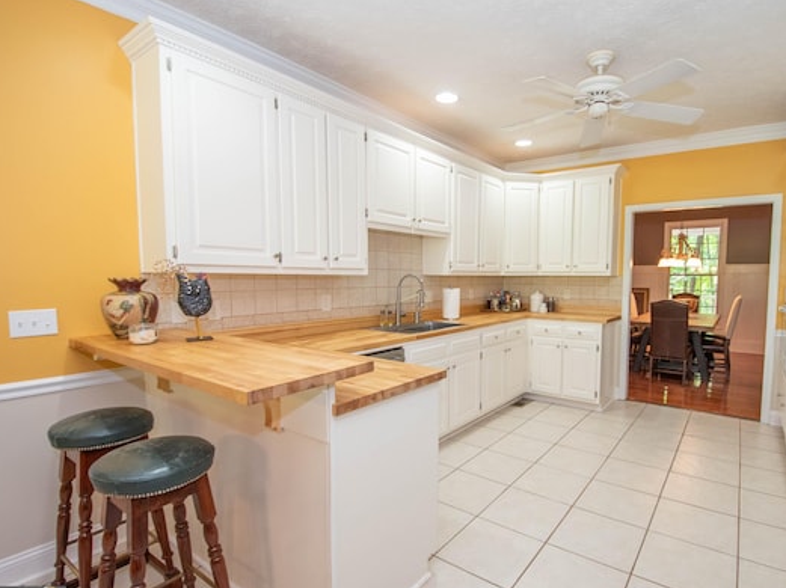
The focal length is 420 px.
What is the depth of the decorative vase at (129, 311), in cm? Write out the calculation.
Opposite edges: (126, 277), (126, 338)
Real span ≈ 27.5 cm
Apparent span = 338 - 277 = 61 px
Depth = focal length × real span / apparent span = 420 × 27.5 / 61 = 189.3 cm
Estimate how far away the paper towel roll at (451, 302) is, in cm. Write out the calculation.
Opposite edges: (451, 287), (451, 320)
Real span ≈ 30.9 cm
Apparent span = 320 - 287 = 33 px
Depth = focal length × real span / apparent span = 420 × 30.9 / 33 = 393.3 cm
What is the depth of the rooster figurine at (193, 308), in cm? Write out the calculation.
Opposite edges: (195, 275), (198, 341)
Real span ≈ 30.2 cm
Apparent span = √((198 - 195)² + (341 - 275)²) = 66 px
Depth = focal length × real span / apparent span = 420 × 30.2 / 66 = 192.2 cm
